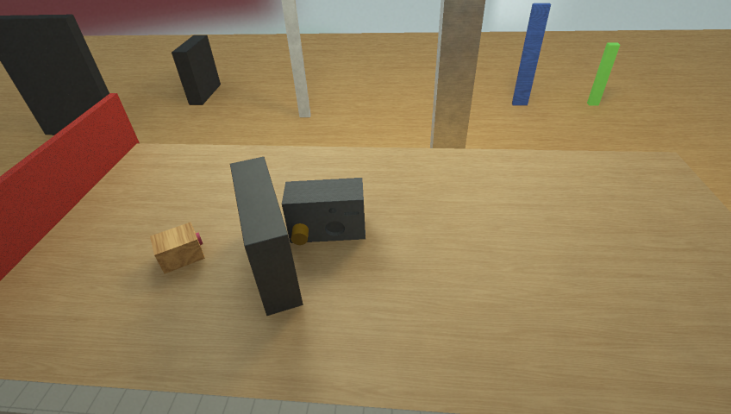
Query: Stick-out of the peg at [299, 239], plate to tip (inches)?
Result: 1.1
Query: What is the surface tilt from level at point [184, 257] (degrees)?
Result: 90
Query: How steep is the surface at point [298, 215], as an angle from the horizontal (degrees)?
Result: 90
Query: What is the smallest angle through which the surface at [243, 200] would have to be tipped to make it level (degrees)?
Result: 0
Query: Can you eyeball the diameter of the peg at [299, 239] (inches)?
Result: 1.3
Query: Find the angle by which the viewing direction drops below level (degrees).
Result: 40
